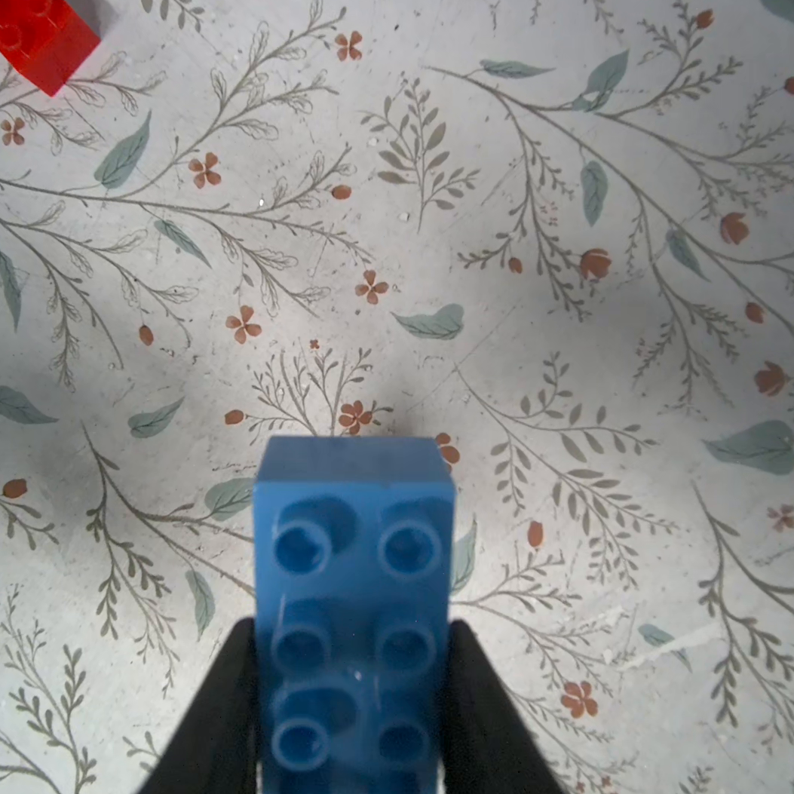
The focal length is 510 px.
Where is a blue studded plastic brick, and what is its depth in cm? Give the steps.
Position in the image: (351, 498)
Opposite edges: (256, 629), (446, 629)
Apparent size = 446 - 256 = 190 px
Actual size: about 2.9 cm
Distance from the camera = focal length * actual size / apparent size = 510 * 2.9 / 190 = 7.8 cm
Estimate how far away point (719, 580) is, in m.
0.197
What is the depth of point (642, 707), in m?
0.198
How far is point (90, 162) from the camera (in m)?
0.216
